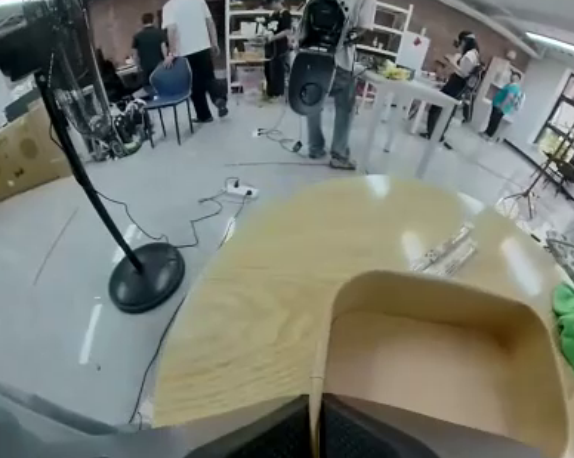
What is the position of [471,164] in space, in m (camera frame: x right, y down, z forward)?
(2.287, -0.956, 2.316)

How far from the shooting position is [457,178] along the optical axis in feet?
6.59

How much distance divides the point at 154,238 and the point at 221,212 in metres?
0.47

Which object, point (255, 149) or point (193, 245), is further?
point (255, 149)

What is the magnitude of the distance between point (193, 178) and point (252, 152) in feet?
2.00

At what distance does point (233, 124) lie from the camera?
2.79 m

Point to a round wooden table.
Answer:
(247, 290)

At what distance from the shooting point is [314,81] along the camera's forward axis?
1.51 metres

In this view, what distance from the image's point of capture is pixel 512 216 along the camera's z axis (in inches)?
62.10

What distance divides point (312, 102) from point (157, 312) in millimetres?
1657

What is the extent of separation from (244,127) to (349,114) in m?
1.41

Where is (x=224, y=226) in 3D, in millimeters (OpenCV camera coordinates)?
(-398, -20, 1437)

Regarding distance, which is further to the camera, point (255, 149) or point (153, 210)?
point (255, 149)

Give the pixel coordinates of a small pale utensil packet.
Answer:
[443, 253]

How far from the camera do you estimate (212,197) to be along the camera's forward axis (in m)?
1.67

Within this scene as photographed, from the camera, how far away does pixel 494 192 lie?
187.2 centimetres

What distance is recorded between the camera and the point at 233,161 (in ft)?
6.76

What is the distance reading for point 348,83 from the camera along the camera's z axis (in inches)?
61.80

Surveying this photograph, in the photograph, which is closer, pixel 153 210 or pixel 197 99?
pixel 153 210
